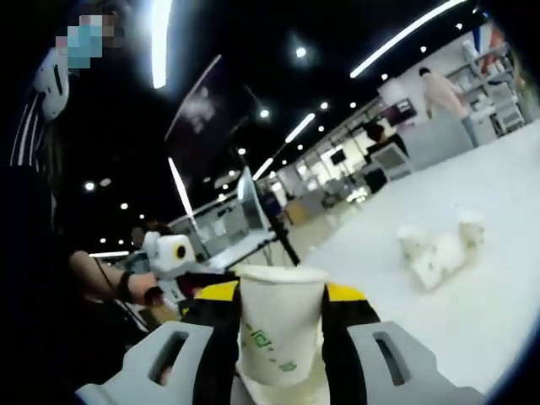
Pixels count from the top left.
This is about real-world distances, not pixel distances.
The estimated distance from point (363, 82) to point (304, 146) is 270 cm.
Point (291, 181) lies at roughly 536 cm from the camera.
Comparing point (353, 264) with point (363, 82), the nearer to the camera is point (353, 264).
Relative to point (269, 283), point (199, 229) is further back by 520 cm.
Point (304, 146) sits 533 cm from the camera.
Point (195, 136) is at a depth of 68 cm.
